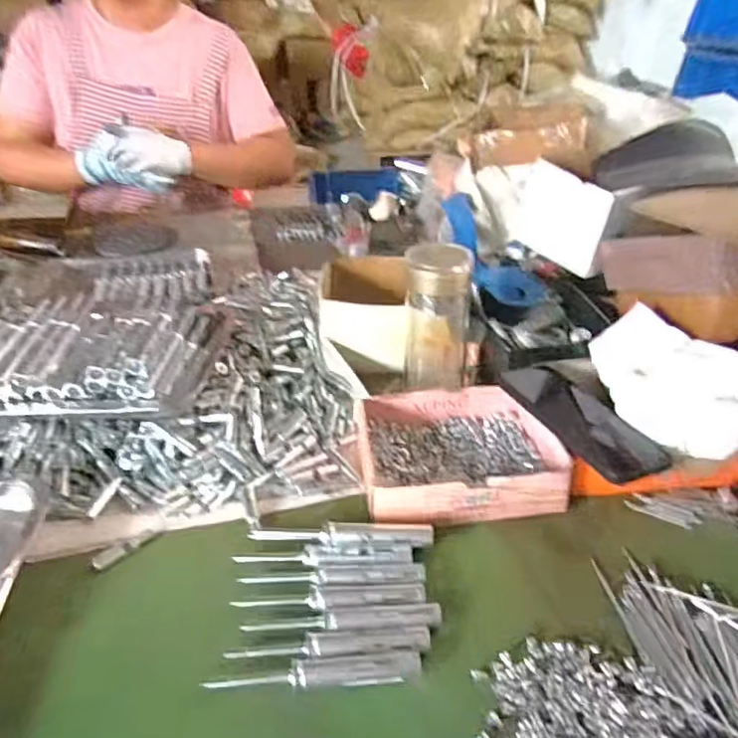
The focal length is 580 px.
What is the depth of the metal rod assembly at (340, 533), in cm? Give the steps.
Endpoints: (249, 530), (434, 538)
Physical size ≈ 15.4 cm
Size in the image = √((434 - 249)² + (538 - 530)²) = 185 px
Depth = focal length · physical size / size in the image = 580 · 15.4 / 185 = 48.3 cm
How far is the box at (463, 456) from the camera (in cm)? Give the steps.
Endpoints: (361, 475), (569, 454)
Physical size ≈ 20.0 cm
Size in the image = √((569 - 361)² + (475 - 454)²) = 209 px
Depth = focal length · physical size / size in the image = 580 · 20.0 / 209 = 55.5 cm
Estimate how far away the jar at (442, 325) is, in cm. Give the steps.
Endpoints: (438, 242), (438, 388)
Physical size ≈ 15.3 cm
Size in the image = 388 - 242 = 146 px
Depth = focal length · physical size / size in the image = 580 · 15.3 / 146 = 60.8 cm
